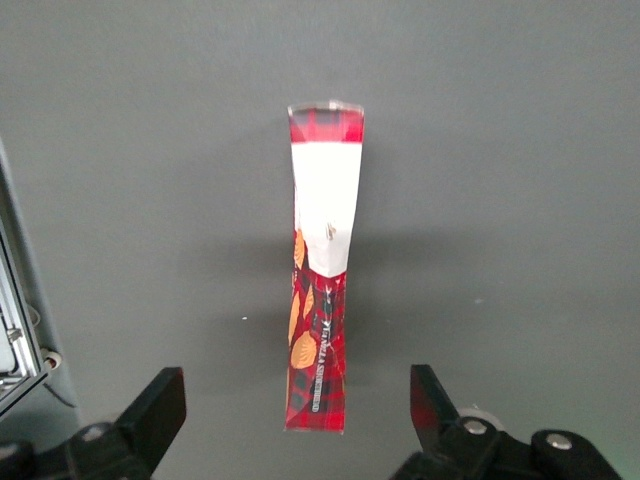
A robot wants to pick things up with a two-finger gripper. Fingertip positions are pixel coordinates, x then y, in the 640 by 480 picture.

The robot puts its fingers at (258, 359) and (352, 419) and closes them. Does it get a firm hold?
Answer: No

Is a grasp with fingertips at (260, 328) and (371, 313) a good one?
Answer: Yes

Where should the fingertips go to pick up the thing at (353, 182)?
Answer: [[277, 276], [360, 279]]

